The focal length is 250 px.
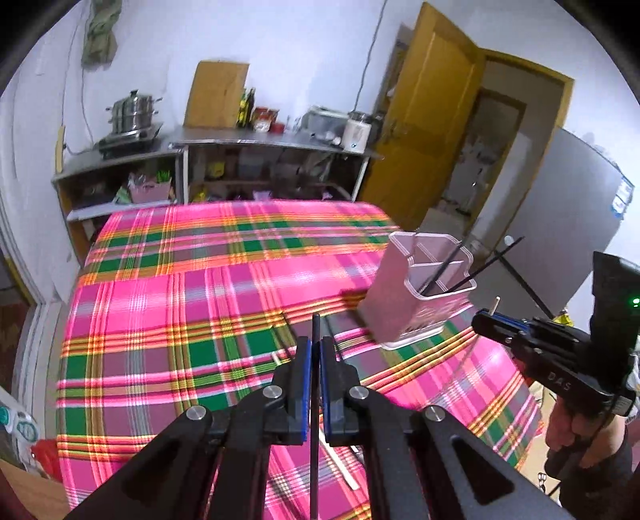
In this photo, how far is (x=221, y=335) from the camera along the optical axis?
0.989ft

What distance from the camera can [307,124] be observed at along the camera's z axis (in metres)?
1.385

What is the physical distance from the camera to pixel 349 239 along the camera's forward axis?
0.547 meters

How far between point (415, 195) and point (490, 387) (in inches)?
71.86

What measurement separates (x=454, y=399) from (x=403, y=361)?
0.107 meters

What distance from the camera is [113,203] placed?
88.5 centimetres

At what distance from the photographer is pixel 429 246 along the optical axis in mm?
364

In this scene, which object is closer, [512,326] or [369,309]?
[512,326]

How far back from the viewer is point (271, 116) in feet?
4.174

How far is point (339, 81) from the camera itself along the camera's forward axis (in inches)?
50.22

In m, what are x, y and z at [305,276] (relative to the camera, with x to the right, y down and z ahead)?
(-0.020, -0.007, 0.420)

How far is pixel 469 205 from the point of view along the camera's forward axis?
3.304 meters

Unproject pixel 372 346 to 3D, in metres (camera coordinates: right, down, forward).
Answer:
(0.080, 0.097, 0.345)

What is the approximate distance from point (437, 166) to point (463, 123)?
1.573 ft

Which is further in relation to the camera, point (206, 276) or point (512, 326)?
point (206, 276)

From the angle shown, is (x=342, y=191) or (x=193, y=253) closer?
(x=193, y=253)

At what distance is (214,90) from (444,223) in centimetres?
290.9
